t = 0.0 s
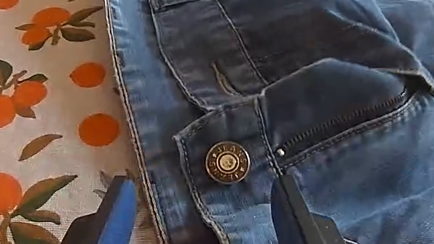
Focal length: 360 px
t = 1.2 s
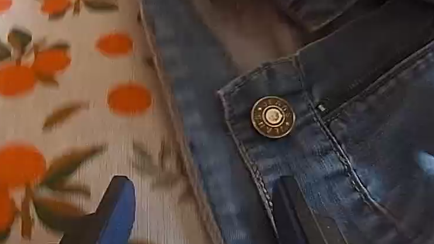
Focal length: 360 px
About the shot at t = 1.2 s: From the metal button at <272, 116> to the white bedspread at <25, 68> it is 12.1 centimeters.
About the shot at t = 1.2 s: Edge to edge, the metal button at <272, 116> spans 2.0 centimeters.
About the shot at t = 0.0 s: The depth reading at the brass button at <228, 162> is 15.2 centimeters.
